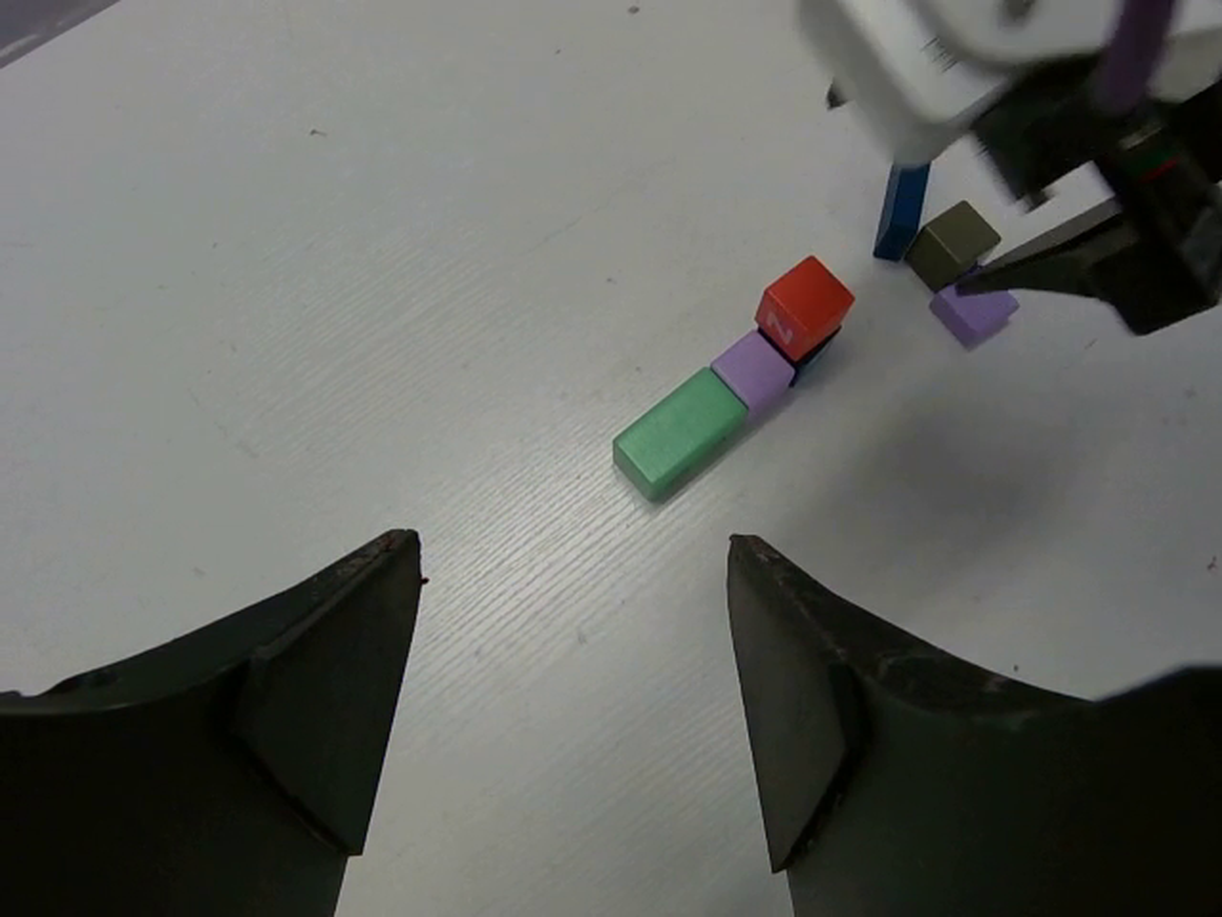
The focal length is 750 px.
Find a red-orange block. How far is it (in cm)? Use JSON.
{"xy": [804, 306], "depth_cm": 33.2}
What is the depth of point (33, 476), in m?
0.39
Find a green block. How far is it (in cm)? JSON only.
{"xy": [694, 421], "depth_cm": 35.0}
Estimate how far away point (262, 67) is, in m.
0.46
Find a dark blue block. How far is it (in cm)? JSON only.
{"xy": [905, 186], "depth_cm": 38.1}
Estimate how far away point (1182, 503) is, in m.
0.36
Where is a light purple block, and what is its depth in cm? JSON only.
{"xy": [753, 371], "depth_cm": 35.6}
